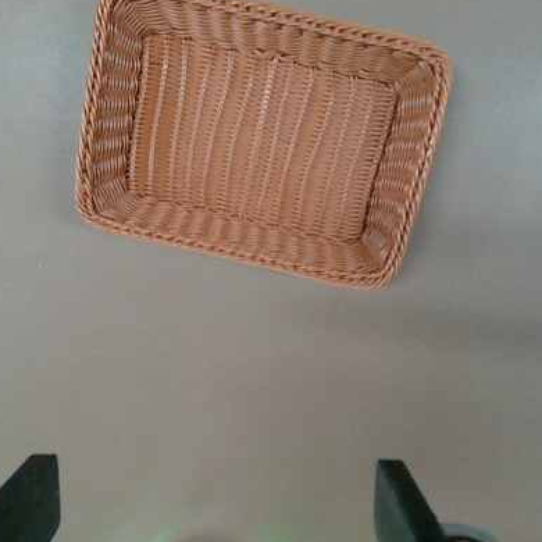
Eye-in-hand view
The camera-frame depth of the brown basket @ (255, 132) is 58 cm.
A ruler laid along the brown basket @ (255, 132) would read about 34 cm.
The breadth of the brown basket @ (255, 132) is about 24 cm.
